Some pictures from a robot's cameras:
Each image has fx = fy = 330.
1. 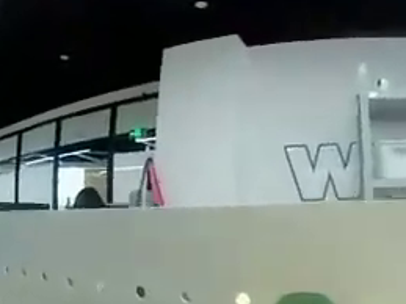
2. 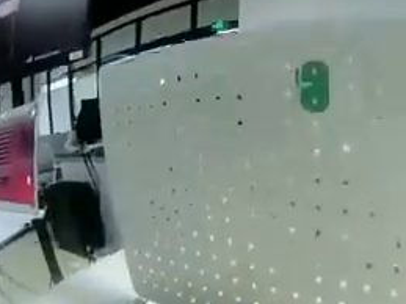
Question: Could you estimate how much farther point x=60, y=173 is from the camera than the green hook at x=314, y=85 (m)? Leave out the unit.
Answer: 2.74

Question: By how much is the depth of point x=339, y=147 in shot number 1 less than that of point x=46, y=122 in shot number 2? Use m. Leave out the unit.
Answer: 3.44

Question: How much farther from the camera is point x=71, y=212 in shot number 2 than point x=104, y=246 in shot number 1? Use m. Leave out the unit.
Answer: 2.38

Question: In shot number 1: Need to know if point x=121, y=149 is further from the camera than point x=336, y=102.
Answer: Yes.

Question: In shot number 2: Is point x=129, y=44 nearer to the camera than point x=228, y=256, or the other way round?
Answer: point x=228, y=256

